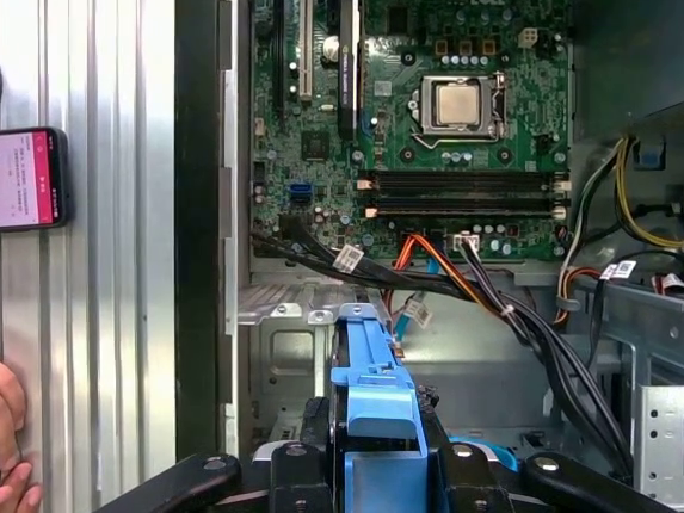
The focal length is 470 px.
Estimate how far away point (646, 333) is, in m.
0.269
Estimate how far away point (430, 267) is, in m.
0.326
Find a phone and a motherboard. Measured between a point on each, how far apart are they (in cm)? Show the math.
Phone: at (13, 167), depth ≈ 36.7 cm
Motherboard: at (411, 68), depth ≈ 36.3 cm
Offset in the image plane ≈ 32.0 cm
Depth offset = 36.7 - 36.3 = 0.4 cm
Straight-line distance = √(offset in the image plane² + depth offset²) = √(32.0² + 0.4²) = 32.0 cm
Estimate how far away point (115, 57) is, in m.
0.379
